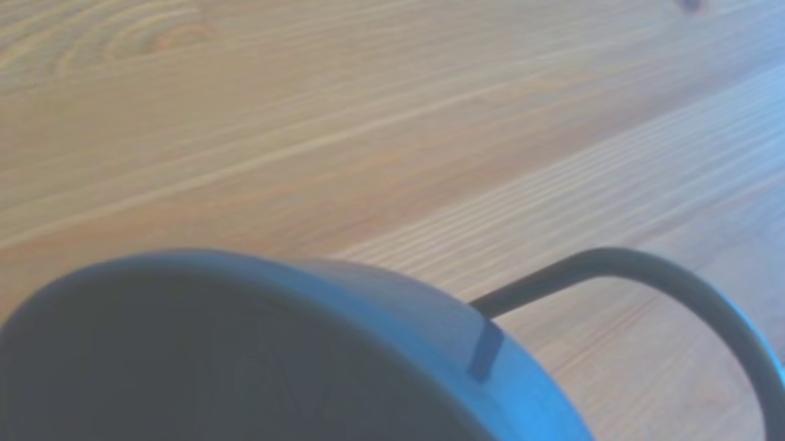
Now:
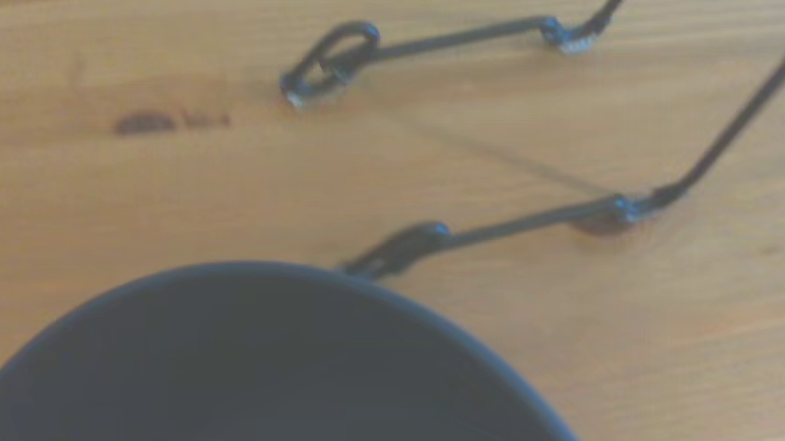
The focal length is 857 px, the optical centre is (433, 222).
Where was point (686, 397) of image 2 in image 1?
out of view
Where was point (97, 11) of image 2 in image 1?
out of view
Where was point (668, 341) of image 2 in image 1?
out of view
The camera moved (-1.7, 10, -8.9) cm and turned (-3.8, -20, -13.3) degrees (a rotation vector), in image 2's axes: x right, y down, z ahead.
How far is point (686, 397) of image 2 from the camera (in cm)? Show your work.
In image 1: out of view, so can't triangulate
Depth by eye ≈ 28.9 cm
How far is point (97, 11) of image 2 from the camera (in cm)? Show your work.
In image 1: out of view, so can't triangulate
Depth by eye ≈ 30.0 cm
